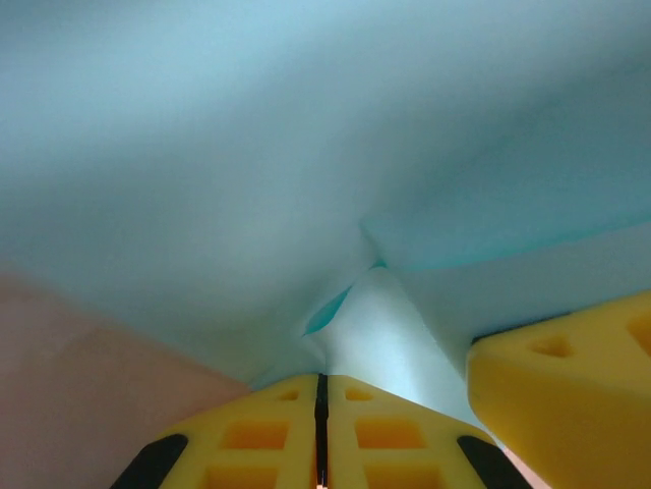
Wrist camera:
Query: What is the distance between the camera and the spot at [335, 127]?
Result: It's about 8.1cm away.
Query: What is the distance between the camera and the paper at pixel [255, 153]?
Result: It's about 7.4cm away.
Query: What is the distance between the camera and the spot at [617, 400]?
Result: It's about 4.5cm away.
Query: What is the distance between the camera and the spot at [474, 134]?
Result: It's about 10.3cm away.
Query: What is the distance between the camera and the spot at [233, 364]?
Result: It's about 8.1cm away.
